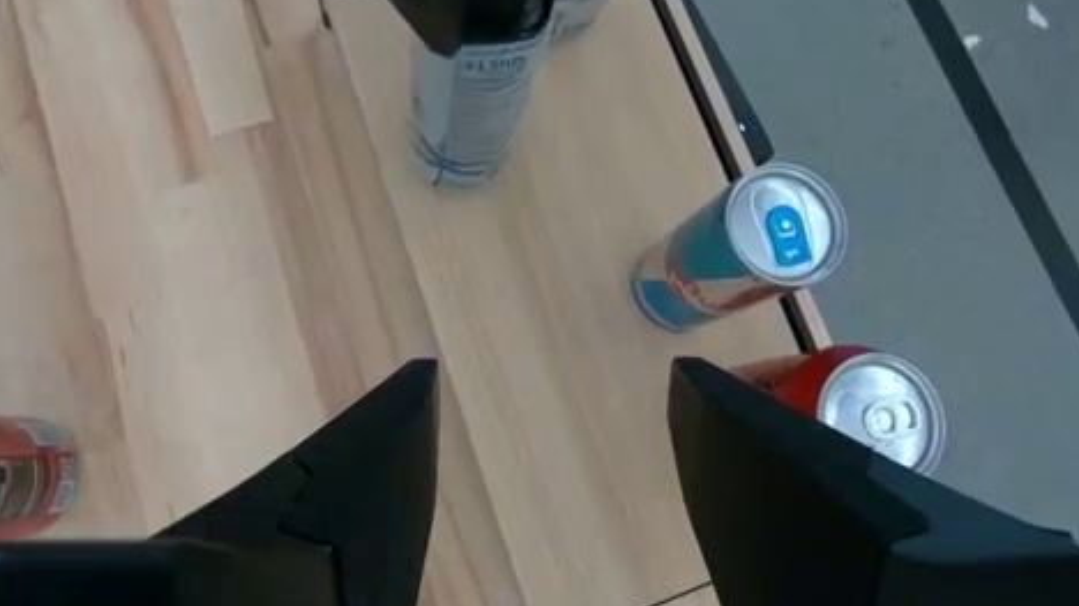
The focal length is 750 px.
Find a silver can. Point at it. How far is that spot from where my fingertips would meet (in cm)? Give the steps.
Where the fingertips would meet: pixel (566, 386), depth ≈ 10.9 cm
Silver can: pixel (879, 395), depth ≈ 30.3 cm
Ahead = object depth - fingertip depth = 30.3 - 10.9 = 19.4 cm
Right of the fingertips ≈ 14.7 cm
Down from the fingertips ≈ 3.7 cm
Straight-line distance = sqrt(ahead^2 + right^2 + down^2) = sqrt(19.4^2 + 14.7^2 + 3.7^2) = 24.6 cm
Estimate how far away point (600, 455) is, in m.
0.406
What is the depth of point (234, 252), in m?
0.457
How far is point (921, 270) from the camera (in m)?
1.398
